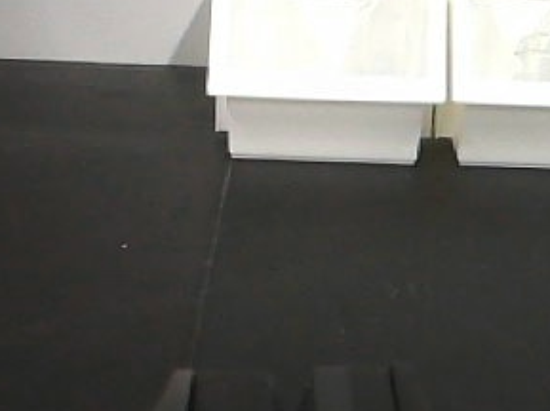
(1) Compute the depth of the surface at (x=459, y=61) in camera coordinates.
Solution: Somewhere near 60.9 cm.
(2) How far are the surface at (x=25, y=370) and the surface at (x=455, y=267) from each other?
Solution: Somewhere around 23.4 cm.
(3) How far away does the surface at (x=77, y=2) sit from the point where this was shot?
Solution: Somewhere near 81.8 cm.
(4) How far off is the surface at (x=183, y=221) from whoever took this picture?
Solution: Around 56.0 cm.
(5) Please report the distance between the lens and the surface at (x=56, y=59).
Solution: It's about 83.7 cm away.
